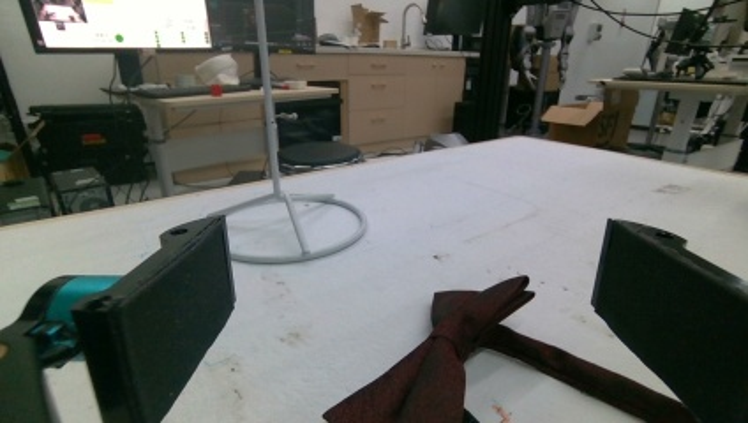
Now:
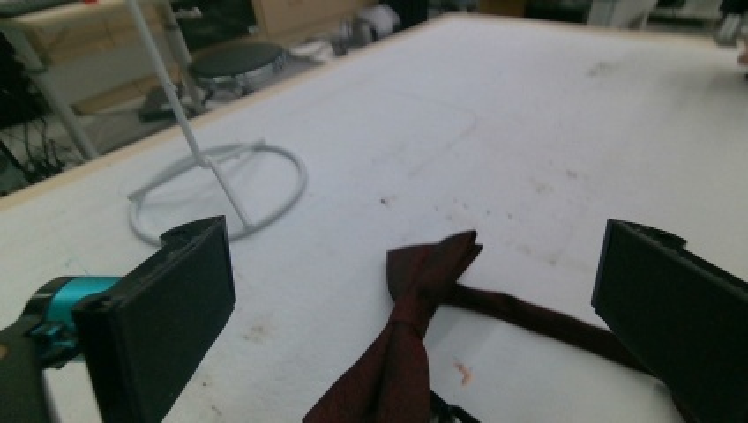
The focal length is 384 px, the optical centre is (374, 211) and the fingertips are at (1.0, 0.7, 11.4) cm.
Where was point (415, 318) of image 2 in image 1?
[457, 338]
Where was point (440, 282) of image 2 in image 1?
[485, 316]
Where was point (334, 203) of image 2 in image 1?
[388, 251]
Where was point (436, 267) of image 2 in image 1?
[483, 300]
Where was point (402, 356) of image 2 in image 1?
[439, 364]
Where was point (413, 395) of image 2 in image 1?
[446, 396]
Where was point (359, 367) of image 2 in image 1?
[392, 372]
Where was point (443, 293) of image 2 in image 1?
[487, 332]
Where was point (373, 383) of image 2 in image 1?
[404, 387]
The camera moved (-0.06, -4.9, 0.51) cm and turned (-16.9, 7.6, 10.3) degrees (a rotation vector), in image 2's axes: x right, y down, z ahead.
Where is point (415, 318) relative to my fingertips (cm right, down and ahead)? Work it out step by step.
In image 1: (457, 338)
Lens distortion: small
Corrected for the turn = (457, 338) rotated by (16.9, -7.6, -10.3) degrees = (412, 208)
Disparity in y = 208 − 318 = -110 px
Pixels from centre = 208 − 211 = -3 px
Depth = (focal length × move down − pixels from centre × move ahead) / disparity = (384 × (-4.9) − (-3) × 0.51) / (-110) = (-1881.6 − (-1.53)) / (-110) = -1880.07 / (-110) = 17.1 cm
Right of the camera = (x − centre x) × depth / focal length = (415 − 374) × 17.1 / 384 = 1.8 cm
Down from the camera = (y − centre y) × depth / focal length = (318 − 211) × 17.1 / 384 = 4.8 cm
Offset = (right, down, depth) − fingertips = (1.8, 4.8, 17.1) − (1.0, 0.7, 11.4) = (0.8, 4.1, 5.7) cm
Between the fingers? no
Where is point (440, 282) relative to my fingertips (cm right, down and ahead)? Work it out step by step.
In image 1: (485, 316)
Lens distortion: small
Corrected for the turn = (485, 316) rotated by (16.9, -7.6, -10.3) degrees = (435, 184)
Disparity in y = 184 − 282 = -98 px
Pixels from centre = 184 − 211 = -27 px
Depth = (focal length × move down − pixels from centre × move ahead) / disparity = (384 × (-4.9) − (-27) × 0.51) / (-98) = (-1881.6 − (-13.77)) / (-98) = -1867.83 / (-98) = 19.1 cm
Right of the camera = (x − centre x) × depth / focal length = (440 − 374) × 19.1 / 384 = 3.3 cm
Down from the camera = (y − centre y) × depth / focal length = (282 − 211) × 19.1 / 384 = 3.5 cm
Offset = (right, down, depth) − fingertips = (3.3, 3.5, 19.1) − (1.0, 0.7, 11.4) = (2.3, 2.8, 7.7) cm
Between the fingers? no
